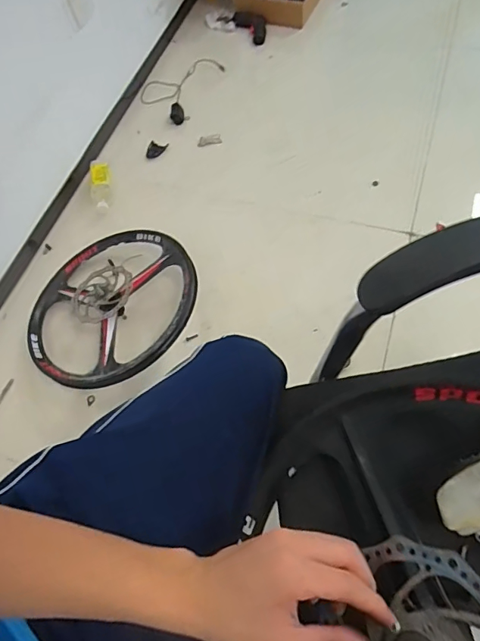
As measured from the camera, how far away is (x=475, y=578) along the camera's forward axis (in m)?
0.324

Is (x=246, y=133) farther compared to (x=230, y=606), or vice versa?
(x=246, y=133)

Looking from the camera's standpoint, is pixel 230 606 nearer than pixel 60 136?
Yes

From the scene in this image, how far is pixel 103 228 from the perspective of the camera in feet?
4.310

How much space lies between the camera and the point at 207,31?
173.1 centimetres

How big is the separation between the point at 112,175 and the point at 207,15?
2.731 feet

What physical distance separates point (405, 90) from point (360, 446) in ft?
4.579

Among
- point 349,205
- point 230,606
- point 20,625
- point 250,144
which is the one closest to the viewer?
point 230,606

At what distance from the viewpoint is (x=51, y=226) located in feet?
4.215

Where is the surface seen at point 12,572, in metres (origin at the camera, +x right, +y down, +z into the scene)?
(-0.150, 0.166, 0.310)

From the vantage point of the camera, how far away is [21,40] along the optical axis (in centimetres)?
117.4

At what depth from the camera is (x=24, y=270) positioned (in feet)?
3.989

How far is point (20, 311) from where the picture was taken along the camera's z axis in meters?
1.153

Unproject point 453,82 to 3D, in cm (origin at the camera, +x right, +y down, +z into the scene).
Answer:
(71.5, -79.6, 157.6)

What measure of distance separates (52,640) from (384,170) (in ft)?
4.072

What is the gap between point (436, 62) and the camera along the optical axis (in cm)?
154.3

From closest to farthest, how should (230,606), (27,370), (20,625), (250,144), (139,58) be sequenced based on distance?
(230,606), (20,625), (27,370), (250,144), (139,58)

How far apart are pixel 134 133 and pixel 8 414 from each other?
0.906 metres

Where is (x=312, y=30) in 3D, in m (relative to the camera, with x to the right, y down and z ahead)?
(0.254, -1.018, 1.657)

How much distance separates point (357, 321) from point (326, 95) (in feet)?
4.122

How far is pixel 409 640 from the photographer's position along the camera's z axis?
1.094 feet

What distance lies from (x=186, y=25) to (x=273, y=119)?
24.96 inches

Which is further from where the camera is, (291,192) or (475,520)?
(291,192)
